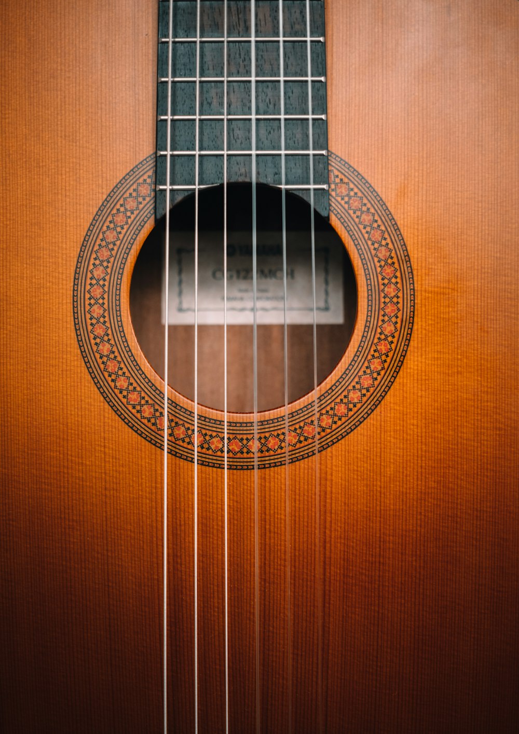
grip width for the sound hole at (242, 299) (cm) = 9.8
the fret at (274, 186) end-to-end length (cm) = 6.0
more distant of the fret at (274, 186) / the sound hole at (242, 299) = sound hole
